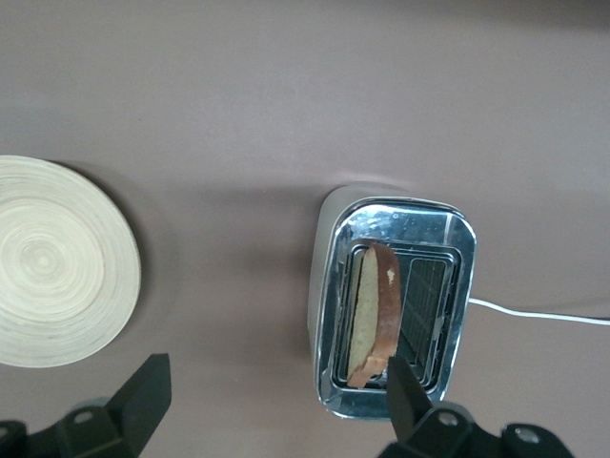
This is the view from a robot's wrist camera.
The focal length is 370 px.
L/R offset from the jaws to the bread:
Right: 6.7 cm
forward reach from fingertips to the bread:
12.8 cm
